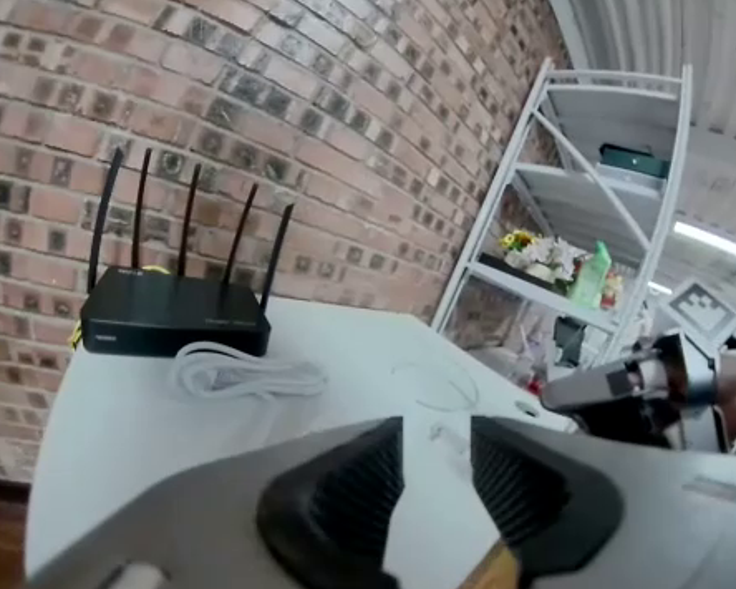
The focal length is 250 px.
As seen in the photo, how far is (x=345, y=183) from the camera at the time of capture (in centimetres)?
57.2

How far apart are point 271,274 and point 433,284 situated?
60.2cm

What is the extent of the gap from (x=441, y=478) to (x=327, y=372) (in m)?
0.222

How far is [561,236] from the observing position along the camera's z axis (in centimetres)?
118.9

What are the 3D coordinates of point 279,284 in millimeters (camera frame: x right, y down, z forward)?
(-209, -23, 592)

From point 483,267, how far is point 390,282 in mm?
330

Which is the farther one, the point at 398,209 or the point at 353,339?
the point at 398,209

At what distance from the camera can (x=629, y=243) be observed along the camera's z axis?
0.691 meters

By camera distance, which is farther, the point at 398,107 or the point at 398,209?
the point at 398,209

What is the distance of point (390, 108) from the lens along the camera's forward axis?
534 mm

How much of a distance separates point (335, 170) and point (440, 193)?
1.141ft

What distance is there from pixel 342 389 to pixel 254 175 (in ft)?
1.421

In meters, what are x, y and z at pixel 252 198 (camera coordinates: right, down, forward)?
(-0.211, -0.170, 0.431)

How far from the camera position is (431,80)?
21.28 inches

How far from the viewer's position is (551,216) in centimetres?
102.1

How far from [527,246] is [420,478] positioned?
80.0 cm

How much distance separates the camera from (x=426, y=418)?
0.340 meters

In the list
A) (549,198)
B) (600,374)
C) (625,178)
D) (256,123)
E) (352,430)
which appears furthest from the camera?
(549,198)

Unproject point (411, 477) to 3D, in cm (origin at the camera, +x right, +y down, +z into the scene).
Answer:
(3.9, 19.7, 23.0)

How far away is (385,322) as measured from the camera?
2.309 feet

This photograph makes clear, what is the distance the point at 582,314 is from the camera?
1.707ft

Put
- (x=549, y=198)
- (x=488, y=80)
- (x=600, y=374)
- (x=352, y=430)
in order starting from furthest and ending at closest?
1. (x=549, y=198)
2. (x=488, y=80)
3. (x=600, y=374)
4. (x=352, y=430)

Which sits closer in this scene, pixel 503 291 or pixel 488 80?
pixel 488 80
